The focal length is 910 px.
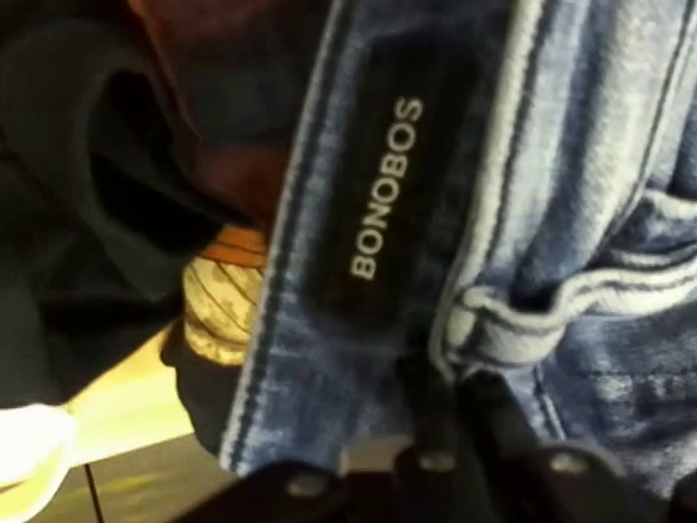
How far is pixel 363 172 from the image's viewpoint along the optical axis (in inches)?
5.92

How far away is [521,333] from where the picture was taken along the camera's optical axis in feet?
0.517

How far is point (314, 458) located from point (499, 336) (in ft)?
0.136

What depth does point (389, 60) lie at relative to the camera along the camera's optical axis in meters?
0.145

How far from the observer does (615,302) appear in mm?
164

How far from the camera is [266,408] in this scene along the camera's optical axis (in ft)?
0.532

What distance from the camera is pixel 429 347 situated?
16.1 cm

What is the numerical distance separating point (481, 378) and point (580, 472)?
0.111 feet

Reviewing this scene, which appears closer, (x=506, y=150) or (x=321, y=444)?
(x=506, y=150)

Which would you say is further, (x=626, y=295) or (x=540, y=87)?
(x=626, y=295)

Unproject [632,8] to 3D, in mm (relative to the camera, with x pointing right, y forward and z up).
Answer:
(41, 140, 37)

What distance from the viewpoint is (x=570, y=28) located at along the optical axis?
13.8 centimetres

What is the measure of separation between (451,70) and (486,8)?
0.034ft

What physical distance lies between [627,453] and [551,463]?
68 mm

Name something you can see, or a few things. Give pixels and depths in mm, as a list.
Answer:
- waistband [343,392]: 165 mm

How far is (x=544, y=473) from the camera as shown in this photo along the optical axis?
12.5 cm

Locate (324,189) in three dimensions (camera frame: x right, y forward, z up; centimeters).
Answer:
(-0.4, 15.1, 1.2)
